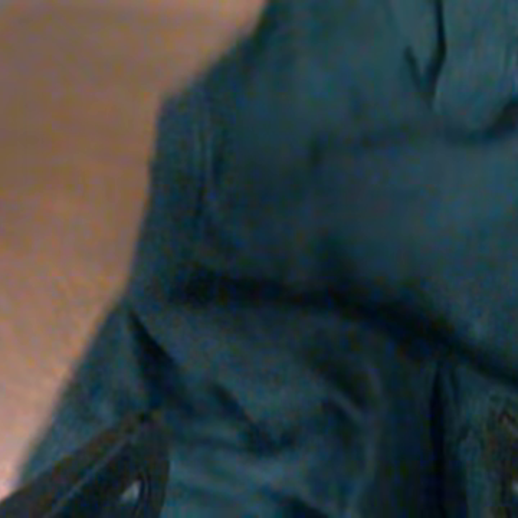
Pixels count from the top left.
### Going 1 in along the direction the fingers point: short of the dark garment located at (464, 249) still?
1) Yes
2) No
1)

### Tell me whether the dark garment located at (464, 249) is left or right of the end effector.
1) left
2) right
2)

